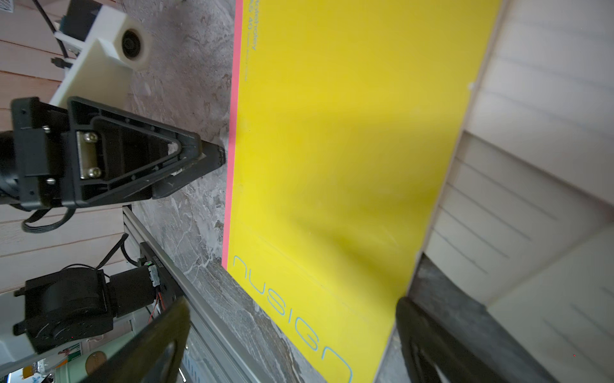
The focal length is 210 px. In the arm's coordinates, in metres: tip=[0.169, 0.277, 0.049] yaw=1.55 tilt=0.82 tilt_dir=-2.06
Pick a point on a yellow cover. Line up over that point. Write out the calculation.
Yellow cover: at (332, 165)
Where the gripper would land: (343, 277)
Gap right in the image: about -0.008 m
Gap up in the image: about 0.060 m
Image right, in the arm's axes = (cos(yaw), sin(yaw)) = (cos(1.55), sin(1.55)) = (0.021, 1.000)
Image up, in the arm's axes = (-sin(yaw), cos(yaw)) = (-1.000, 0.021)
Move = gap right * image right + gap up * image up = -0.008 * (0.021, 1.000) + 0.060 * (-1.000, 0.021) = (-0.060, -0.007) m
Goal = tip + move = (0.169, 0.277) + (-0.060, -0.007) = (0.109, 0.270) m
Distance to move = sqrt((-0.060)^2 + (-0.007)^2) = 0.060 m
Lined up before moving (within 0.02 m)? 0.060 >= 0.02, so no
